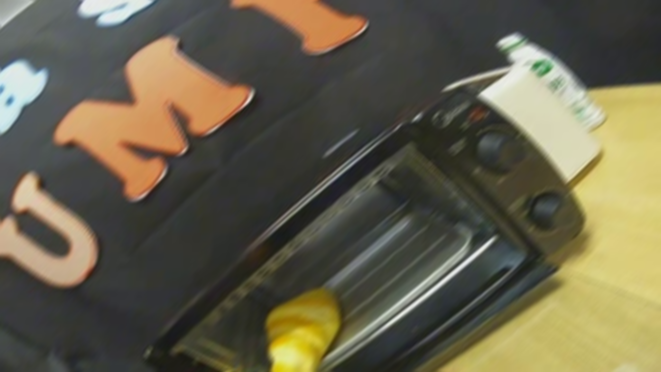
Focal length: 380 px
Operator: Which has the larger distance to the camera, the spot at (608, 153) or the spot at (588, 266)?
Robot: The spot at (608, 153).
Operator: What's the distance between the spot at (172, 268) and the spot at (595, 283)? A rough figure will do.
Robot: Approximately 81 cm.
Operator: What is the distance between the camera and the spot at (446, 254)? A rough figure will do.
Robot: Approximately 29 cm.
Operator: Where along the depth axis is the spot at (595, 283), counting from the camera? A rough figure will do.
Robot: Approximately 23 cm.
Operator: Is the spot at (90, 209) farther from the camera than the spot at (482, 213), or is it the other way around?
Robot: The spot at (90, 209).
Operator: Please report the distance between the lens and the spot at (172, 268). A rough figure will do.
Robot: Approximately 79 cm.
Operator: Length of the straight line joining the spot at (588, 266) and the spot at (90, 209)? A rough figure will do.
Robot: Approximately 92 cm.
